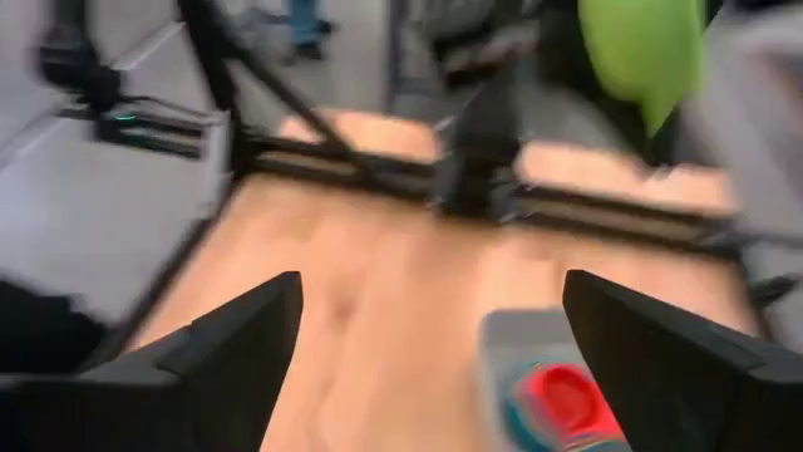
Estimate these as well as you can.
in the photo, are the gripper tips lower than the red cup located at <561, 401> no
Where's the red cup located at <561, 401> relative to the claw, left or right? right
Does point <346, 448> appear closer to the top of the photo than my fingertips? no
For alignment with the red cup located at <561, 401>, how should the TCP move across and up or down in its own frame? 5.6 inches right, 9.3 inches down
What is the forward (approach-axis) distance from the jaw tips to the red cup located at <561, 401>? 8.1 inches
